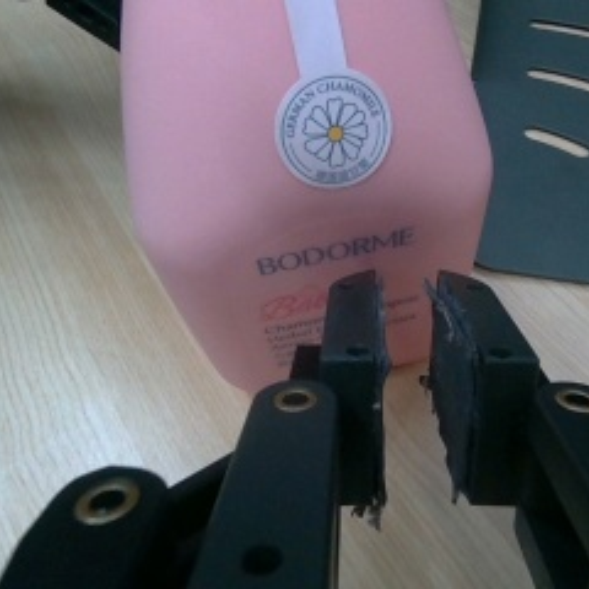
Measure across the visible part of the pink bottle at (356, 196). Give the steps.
True size ≈ 5.7 cm
Edge pixels: (133, 196), (484, 196)
Size in pixels = 484 - 133 = 351 px
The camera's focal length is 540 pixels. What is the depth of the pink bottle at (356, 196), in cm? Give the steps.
Distance = focal length · true size / size in pixels = 540 · 5.7 / 351 = 8.8 cm
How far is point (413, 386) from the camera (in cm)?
13.9
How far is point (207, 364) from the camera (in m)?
0.154
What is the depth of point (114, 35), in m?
0.157
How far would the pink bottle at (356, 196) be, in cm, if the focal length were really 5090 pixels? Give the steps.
Distance = focal length · true size / size in pixels = 5090 · 5.7 / 351 = 82.7 cm
